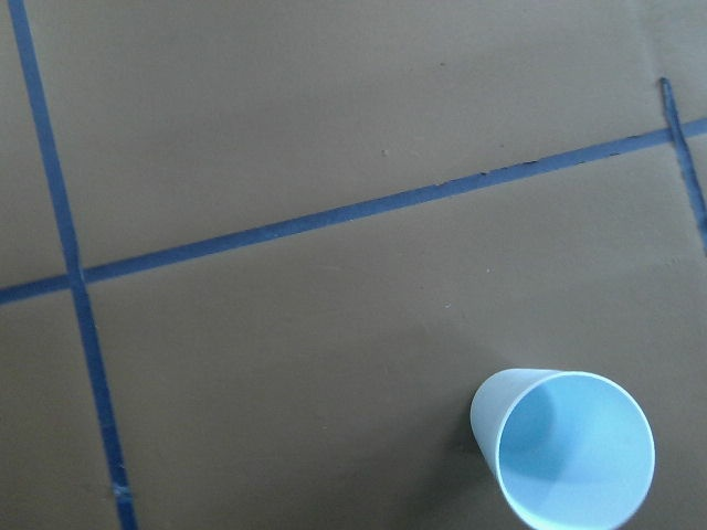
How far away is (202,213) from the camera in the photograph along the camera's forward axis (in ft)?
1.07

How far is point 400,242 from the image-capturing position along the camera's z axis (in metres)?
0.33

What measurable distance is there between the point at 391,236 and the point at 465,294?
60mm

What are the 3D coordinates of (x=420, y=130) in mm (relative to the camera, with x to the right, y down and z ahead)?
(43, -90, 336)

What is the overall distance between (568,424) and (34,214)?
35.6cm

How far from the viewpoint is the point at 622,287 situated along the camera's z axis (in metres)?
0.33

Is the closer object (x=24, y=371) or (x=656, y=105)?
(x=24, y=371)

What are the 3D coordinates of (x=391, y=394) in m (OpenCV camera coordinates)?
(0.024, 0.080, 0.322)

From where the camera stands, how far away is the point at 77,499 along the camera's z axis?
0.31 metres

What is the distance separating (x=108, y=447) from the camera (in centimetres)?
31.3

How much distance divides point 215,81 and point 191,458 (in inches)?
9.40

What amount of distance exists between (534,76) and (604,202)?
0.10 meters

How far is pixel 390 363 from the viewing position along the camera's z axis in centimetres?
32.4

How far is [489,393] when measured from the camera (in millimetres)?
299

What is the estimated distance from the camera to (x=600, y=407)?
29.3 cm

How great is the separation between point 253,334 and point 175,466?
0.305 feet

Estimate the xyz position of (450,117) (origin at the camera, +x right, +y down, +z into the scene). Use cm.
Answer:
(6.3, -9.9, 33.7)

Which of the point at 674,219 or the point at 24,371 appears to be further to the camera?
the point at 674,219

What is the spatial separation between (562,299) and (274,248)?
188mm

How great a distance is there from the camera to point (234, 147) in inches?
12.99
